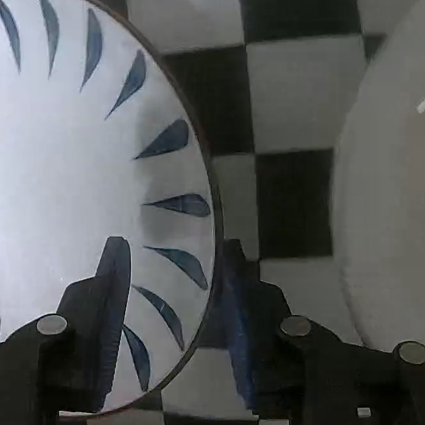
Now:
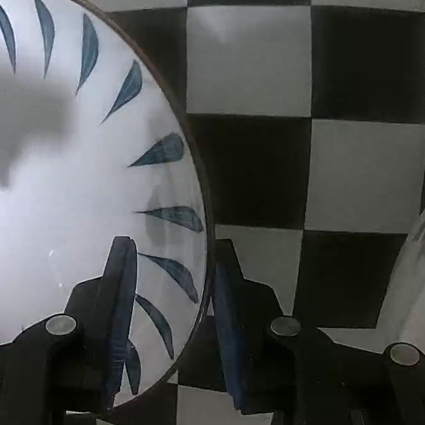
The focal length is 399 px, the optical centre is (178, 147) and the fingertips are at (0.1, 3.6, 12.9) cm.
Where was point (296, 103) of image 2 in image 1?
[230, 33]
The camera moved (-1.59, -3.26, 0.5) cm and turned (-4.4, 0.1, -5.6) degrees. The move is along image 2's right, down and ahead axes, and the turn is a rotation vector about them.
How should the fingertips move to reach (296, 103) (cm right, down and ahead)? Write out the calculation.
Match in image 1: (230, 33)
Lens distortion: small
Without the rotation = (230, 33) rotated by (4.4, -0.1, 5.6) degrees = (243, 5)
Shift in y = 5 − 103 = -98 px
Pixels from centre = 5 − 147 = -142 px
Depth = (focal length × move down − pixels from centre × move ahead) ÷ shift = (399 × (-3.26) − (-142) × 0.5) ÷ (-98) = (-1300.74 − (-71)) ÷ (-98) = -1229.74 ÷ (-98) = 12.5 cm
Right of the camera ≈ 3.9 cm
Down from the camera ≈ -1.4 cm
From the fingertips = (right, down, depth) − fingertips = (3.9, -1.4, 12.5) − (0.1, 3.6, 12.9) = (3.8, -5.0, -0.4) cm
Would closing now pinch that exact spot? no
